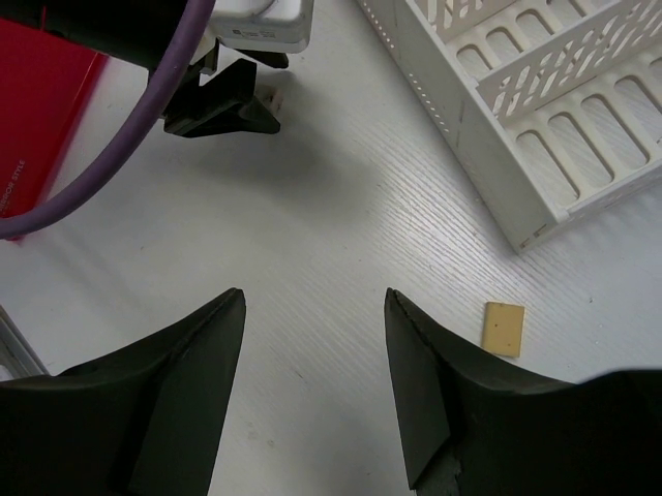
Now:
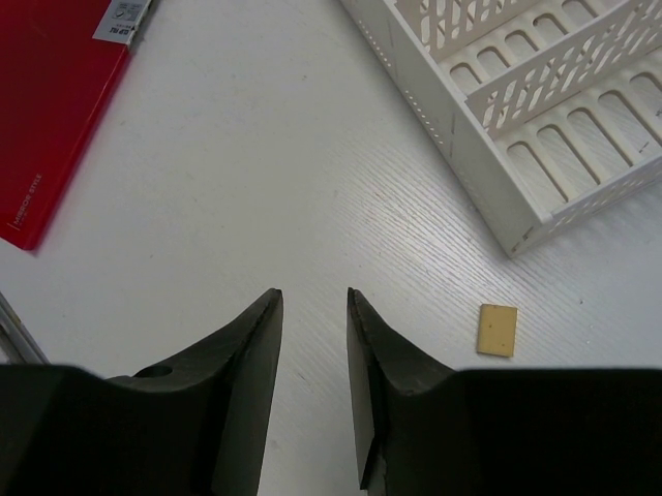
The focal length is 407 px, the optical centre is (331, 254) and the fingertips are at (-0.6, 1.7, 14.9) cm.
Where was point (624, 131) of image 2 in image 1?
[641, 120]
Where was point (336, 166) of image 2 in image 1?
[335, 154]
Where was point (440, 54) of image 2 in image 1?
[447, 34]
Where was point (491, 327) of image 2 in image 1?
[497, 326]
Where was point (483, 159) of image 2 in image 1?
[493, 150]
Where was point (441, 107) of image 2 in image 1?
[448, 94]
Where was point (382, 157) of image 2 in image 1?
[383, 145]
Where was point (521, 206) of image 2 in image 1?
[534, 201]
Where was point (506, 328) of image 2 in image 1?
[512, 327]
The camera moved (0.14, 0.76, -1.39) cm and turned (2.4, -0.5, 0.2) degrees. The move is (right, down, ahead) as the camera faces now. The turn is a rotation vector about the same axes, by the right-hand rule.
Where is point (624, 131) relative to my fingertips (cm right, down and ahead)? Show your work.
In image 1: (641, 120)
Lens distortion: small
Corrected for the turn = (641, 120) rotated by (-2.4, 0.5, -0.2) degrees = (642, 137)
Disparity in x = 642 − 624 = 18 px
Pixels from centre = 642 − 331 = 311 px
Depth = (focal length × move right − pixels from centre × move ahead) ÷ disparity = (407 × 0.14 − 311 × (-1.39)) ÷ 18 = (56.98 − (-432.29)) ÷ 18 = 489.27 ÷ 18 = 27.2 cm
Right of the camera ≈ 19.9 cm
Down from the camera ≈ -8.3 cm
From the fingertips = (right, down, depth) − fingertips = (19.9, -8.3, 27.2) − (-0.6, 1.7, 14.9) = (20.5, -10.0, 12.3) cm
Between the fingers? no
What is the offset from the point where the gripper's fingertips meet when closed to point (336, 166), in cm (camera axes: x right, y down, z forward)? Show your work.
In image 1: (335, 154)
Lens distortion: small
Corrected for the turn = (335, 154) rotated by (-2.4, 0.5, -0.2) degrees = (338, 172)
Disparity in y = 172 − 166 = 6 px, too small to triangulate
Depth by eye ≈ 32.8 cm
Right of the camera = (x − centre x) × depth ÷ focal length = (336 − 331) × 32.8 ÷ 407 = 0.4 cm
Down from the camera = (y − centre y) × depth ÷ focal length = (166 − 254) × 32.8 ÷ 407 = -7.1 cm
From the fingertips = (right, down, depth) − fingertips = (0.4, -7.1, 32.8) − (-0.6, 1.7, 14.9) = (1.0, -8.8, 17.9) cm
Between the fingers? no
